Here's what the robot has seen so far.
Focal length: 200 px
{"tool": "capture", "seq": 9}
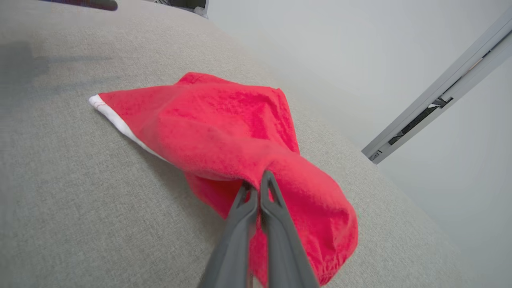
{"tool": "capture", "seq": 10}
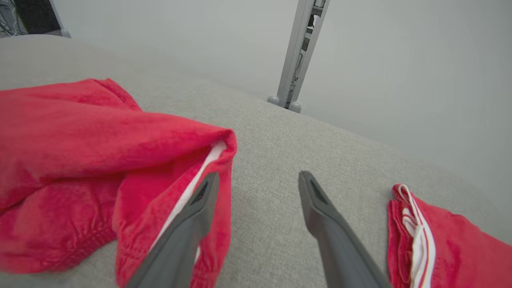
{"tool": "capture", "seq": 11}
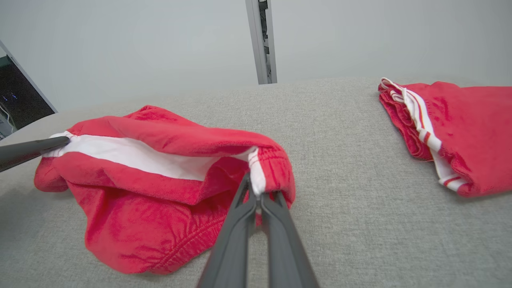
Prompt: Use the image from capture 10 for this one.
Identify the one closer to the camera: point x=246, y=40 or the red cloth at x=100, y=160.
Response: The red cloth at x=100, y=160.

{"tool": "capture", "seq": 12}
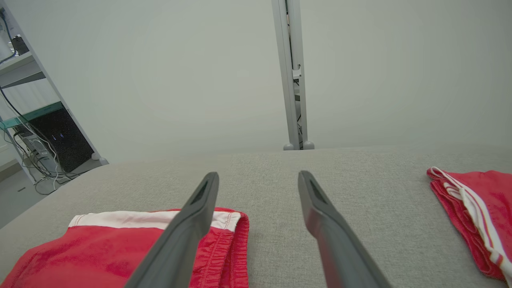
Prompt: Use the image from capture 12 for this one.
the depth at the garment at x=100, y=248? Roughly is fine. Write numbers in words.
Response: Two hundred fifty-one millimetres.

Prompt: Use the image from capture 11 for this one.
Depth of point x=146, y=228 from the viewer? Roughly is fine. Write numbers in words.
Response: One hundred forty-five millimetres.

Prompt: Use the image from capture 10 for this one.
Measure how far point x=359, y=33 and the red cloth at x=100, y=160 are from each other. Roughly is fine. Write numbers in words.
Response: Five hundred sixty-eight millimetres.

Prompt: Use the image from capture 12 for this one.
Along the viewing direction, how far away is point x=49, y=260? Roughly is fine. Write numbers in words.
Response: Two hundred fifty-one millimetres.

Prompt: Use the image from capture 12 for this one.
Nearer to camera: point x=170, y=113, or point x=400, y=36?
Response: Point x=400, y=36.

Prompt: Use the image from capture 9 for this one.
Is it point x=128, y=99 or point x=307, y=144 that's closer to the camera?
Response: Point x=128, y=99.

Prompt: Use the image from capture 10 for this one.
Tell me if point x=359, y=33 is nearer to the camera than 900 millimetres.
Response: Yes.

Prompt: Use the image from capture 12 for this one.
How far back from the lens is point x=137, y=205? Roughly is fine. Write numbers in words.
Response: Three hundred fifty-two millimetres.

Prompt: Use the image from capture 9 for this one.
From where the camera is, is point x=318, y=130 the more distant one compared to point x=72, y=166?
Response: Yes.

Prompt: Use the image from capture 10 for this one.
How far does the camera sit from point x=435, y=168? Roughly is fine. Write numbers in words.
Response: Three hundred fourteen millimetres.

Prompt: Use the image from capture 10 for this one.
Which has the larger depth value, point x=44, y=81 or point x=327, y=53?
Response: Point x=327, y=53.

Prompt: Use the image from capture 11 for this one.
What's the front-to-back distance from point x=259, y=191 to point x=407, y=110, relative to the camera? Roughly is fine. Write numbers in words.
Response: One hundred thirty-three millimetres.

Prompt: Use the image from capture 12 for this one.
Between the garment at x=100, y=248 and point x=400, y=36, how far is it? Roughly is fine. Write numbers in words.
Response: Seven hundred seventy millimetres.

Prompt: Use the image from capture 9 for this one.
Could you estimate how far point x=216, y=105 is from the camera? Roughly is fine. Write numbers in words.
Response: Two hundred millimetres.

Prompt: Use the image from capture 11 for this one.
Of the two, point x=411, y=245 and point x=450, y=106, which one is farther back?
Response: Point x=450, y=106.

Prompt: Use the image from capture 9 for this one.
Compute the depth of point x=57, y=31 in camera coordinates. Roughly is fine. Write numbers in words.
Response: Two hundred fifty-six millimetres.

